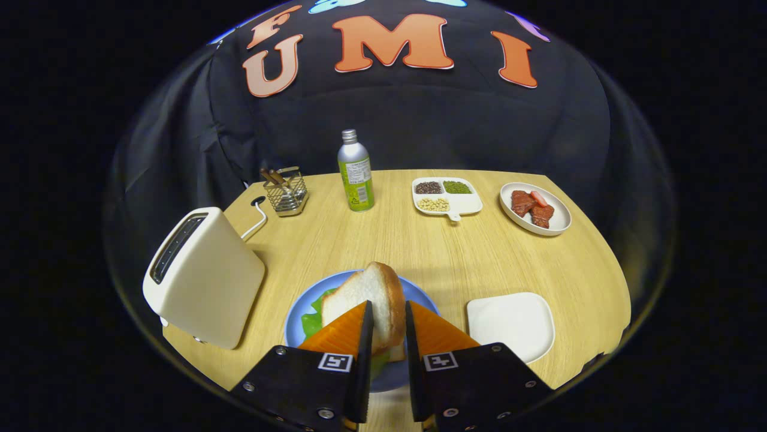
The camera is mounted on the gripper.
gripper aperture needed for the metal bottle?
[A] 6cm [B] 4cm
A

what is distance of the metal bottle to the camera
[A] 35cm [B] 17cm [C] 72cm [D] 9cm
A

